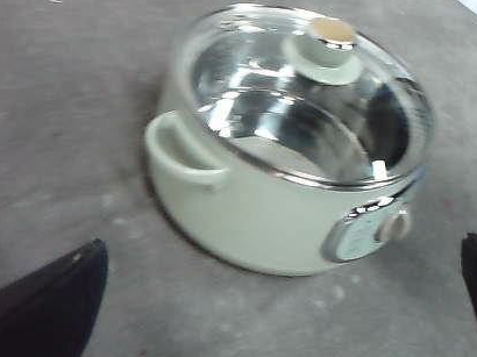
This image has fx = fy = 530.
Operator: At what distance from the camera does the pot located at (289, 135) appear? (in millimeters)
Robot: about 574 mm
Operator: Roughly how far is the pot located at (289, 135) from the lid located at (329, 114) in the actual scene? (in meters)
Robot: about 0.050 m
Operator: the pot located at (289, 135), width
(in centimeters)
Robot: about 22.3 cm
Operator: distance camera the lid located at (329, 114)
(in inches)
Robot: about 22.4 in
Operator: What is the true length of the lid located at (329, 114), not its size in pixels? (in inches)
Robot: about 9.2 in
